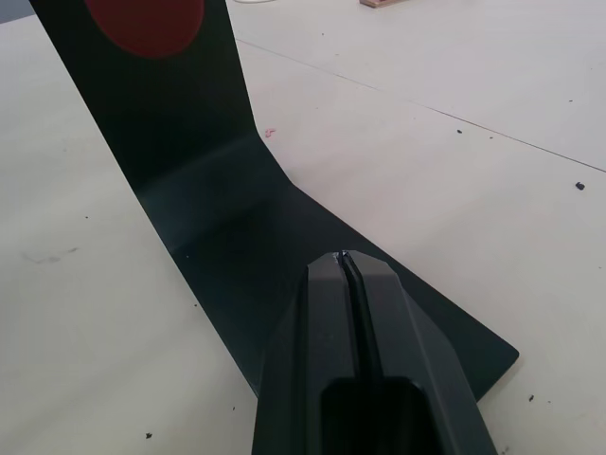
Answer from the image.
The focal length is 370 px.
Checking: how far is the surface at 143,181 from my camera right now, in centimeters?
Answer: 12.7
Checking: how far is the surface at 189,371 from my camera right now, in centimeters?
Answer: 10.3
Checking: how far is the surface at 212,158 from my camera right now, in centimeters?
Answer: 13.9
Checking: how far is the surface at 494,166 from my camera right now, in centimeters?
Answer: 15.3
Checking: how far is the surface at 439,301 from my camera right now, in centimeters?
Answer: 11.0
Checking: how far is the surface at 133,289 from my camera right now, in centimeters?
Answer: 12.7
